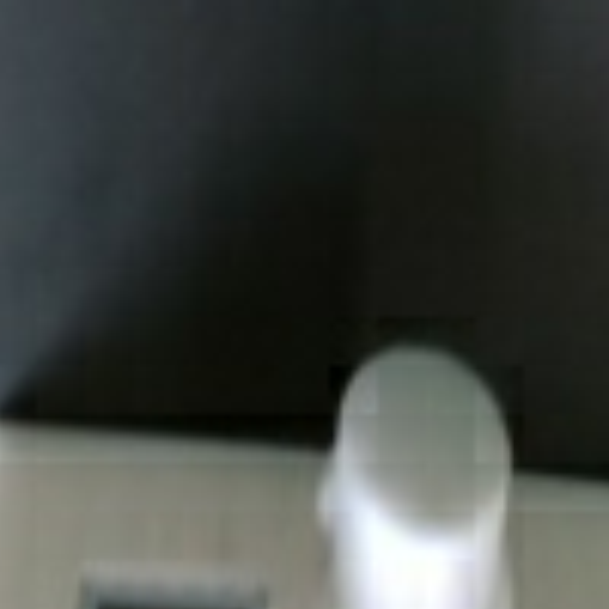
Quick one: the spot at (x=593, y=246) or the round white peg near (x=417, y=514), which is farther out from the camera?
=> Probably the spot at (x=593, y=246).
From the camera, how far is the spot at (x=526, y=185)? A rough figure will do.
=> The camera is 5 in from the spot at (x=526, y=185).
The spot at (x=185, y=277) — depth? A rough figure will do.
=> Maybe 5 in.
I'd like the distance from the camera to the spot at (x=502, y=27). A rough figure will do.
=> Maybe 5 in.
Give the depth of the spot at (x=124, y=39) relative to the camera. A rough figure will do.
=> 5 in, roughly.
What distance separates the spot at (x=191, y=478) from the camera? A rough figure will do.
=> About 6 in.
